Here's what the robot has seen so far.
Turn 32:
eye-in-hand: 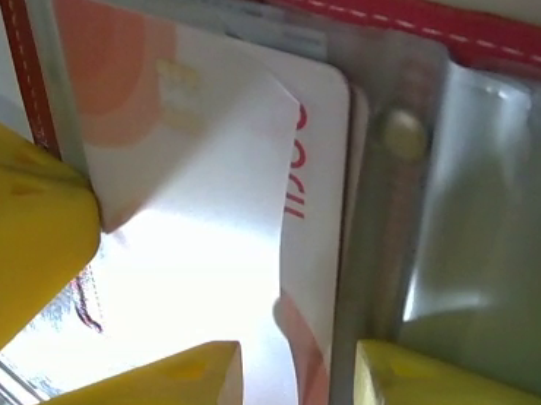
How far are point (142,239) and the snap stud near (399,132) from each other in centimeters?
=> about 6 cm
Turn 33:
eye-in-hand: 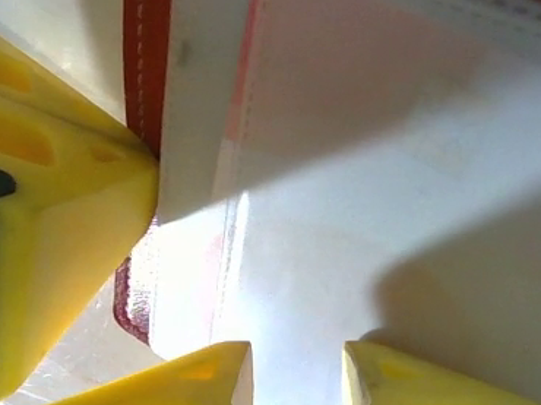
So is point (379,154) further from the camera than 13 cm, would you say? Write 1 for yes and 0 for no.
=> 0
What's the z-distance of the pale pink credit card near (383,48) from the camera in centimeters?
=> about 7 cm
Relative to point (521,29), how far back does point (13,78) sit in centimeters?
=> about 3 cm
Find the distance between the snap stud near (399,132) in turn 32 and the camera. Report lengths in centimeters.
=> about 7 cm
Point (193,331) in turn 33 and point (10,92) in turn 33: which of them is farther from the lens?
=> point (193,331) in turn 33
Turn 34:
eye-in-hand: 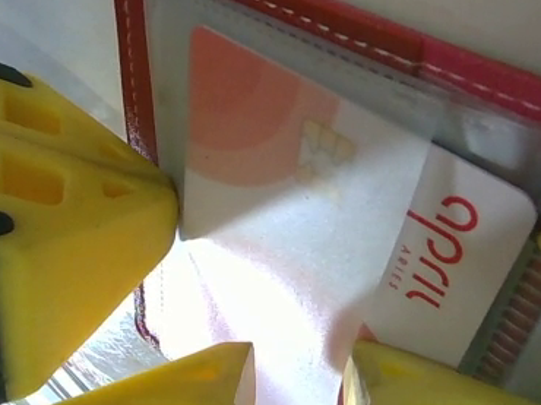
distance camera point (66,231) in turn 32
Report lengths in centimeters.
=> about 11 cm
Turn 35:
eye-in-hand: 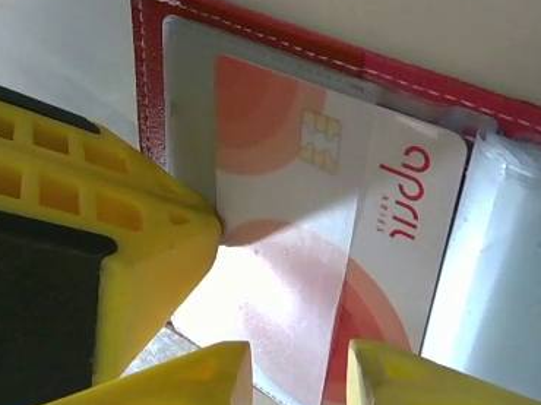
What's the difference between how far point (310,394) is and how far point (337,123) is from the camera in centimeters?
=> about 4 cm
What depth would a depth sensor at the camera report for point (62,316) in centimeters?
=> about 10 cm
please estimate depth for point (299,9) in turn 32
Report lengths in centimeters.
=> about 7 cm
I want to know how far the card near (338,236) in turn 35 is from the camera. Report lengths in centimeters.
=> about 11 cm
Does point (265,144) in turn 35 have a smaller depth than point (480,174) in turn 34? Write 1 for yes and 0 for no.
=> 0
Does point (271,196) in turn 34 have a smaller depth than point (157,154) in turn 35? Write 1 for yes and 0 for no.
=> 1
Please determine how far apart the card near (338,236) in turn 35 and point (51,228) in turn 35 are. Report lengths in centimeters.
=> about 5 cm
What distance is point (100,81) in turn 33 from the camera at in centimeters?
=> about 10 cm
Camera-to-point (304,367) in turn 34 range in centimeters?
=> about 11 cm
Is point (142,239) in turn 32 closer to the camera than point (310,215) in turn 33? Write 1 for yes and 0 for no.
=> 0
